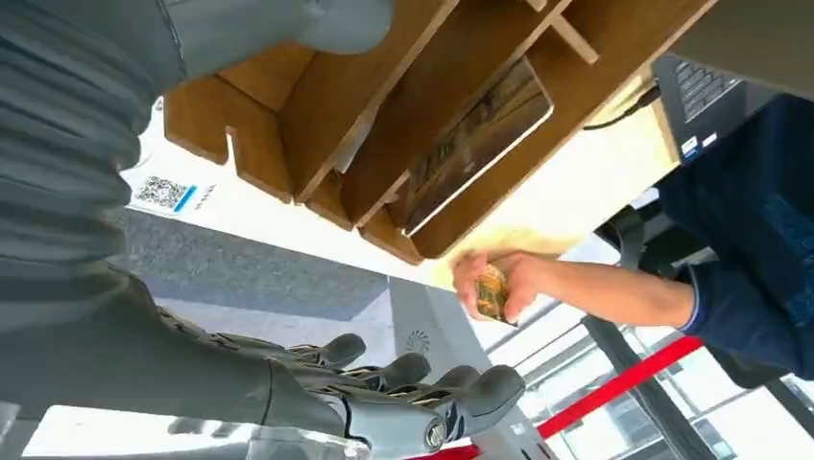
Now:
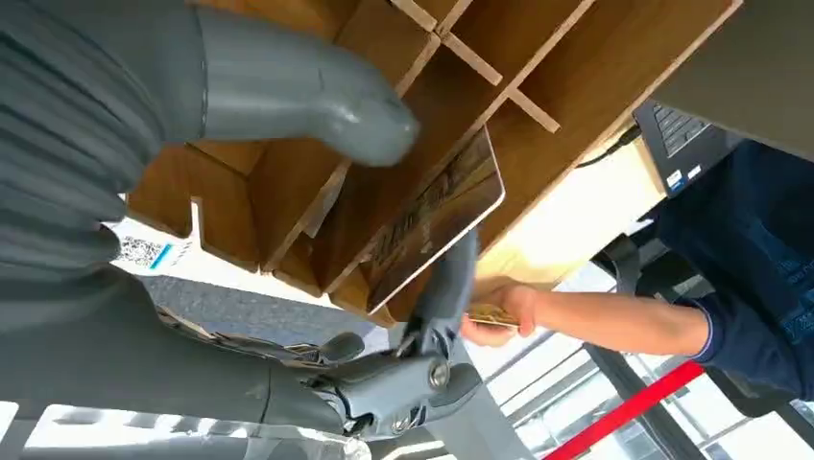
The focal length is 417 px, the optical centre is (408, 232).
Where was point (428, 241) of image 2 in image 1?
[470, 161]
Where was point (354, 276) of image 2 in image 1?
[382, 213]
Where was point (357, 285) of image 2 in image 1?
[385, 221]
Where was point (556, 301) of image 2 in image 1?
[560, 271]
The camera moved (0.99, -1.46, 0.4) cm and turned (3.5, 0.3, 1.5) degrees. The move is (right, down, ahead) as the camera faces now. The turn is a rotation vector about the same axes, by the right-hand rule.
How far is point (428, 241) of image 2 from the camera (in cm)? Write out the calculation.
Match in image 1: (470, 161)
Lens distortion: small
Corrected for the turn = (470, 161) rotated by (-3.5, -0.3, -1.5) degrees = (466, 185)
Disparity in y = 185 - 241 = -56 px
Pixels from centre = 185 - 232 = -47 px
Depth = (focal length * move down - pixels from centre * move ahead) / disparity = (417 * (-1.46) - (-47) * 0.4) / (-56) = (-608.82 - (-18.8)) / (-56) = -590.02 / (-56) = 10.5 cm
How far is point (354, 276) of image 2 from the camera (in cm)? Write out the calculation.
Match in image 1: (382, 213)
Lens distortion: small
Corrected for the turn = (382, 213) rotated by (-3.5, -0.3, -1.5) degrees = (380, 239)
Disparity in y = 239 - 276 = -37 px
Pixels from centre = 239 - 232 = 7 px
Depth = (focal length * move down - pixels from centre * move ahead) / disparity = (417 * (-1.46) - 7 * 0.4) / (-37) = (-608.82 - 2.8) / (-37) = -611.62 / (-37) = 16.5 cm
